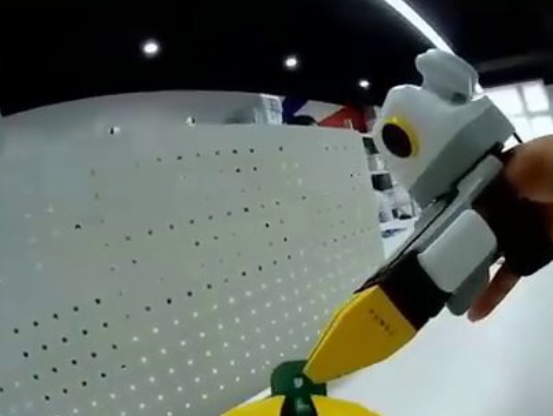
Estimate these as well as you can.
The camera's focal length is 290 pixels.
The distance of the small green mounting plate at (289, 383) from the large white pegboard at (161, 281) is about 22.8 cm.
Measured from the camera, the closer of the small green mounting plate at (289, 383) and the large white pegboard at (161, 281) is the small green mounting plate.
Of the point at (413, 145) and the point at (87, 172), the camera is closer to the point at (413, 145).
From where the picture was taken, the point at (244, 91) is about 360.6 cm away.
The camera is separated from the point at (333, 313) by 44.6 cm.
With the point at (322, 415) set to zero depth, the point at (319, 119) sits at 433.0 cm.
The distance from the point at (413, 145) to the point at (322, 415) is 14.1 cm.
